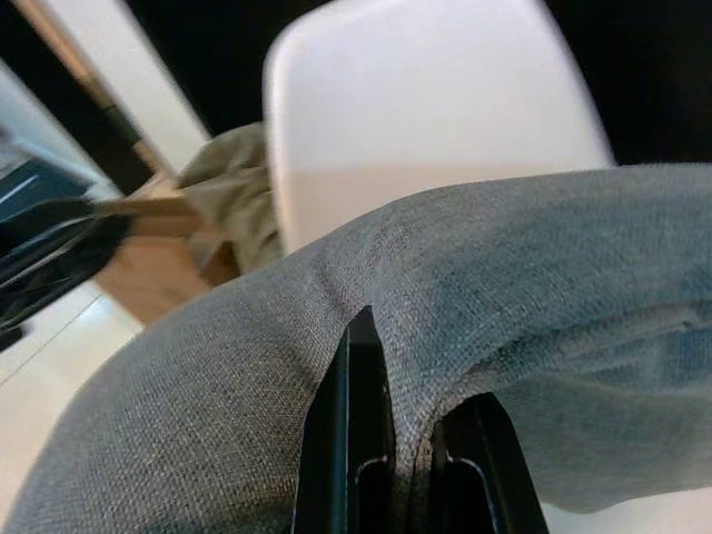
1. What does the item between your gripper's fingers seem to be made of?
Woven fabric.
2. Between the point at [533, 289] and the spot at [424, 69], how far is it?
~40.3 centimeters
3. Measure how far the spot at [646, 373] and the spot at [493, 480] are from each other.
Estimated: 6.0 centimeters.
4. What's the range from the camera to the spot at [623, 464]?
It's roughly 13.2 centimeters from the lens.
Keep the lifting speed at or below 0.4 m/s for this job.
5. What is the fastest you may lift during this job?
I may lift at up to 0.4 m/s.
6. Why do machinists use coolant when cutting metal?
Coolant carries away heat and reduces friction, which helps the cutting tool last longer.
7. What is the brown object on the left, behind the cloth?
It looks like an open cardboard box.
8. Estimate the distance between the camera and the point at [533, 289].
Roughly 7.2 centimeters.
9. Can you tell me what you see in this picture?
My black gripper is pinching a fold of grey-blue cloth, with a blurry white rounded panel, a brown box and a pale tiled floor behind it.
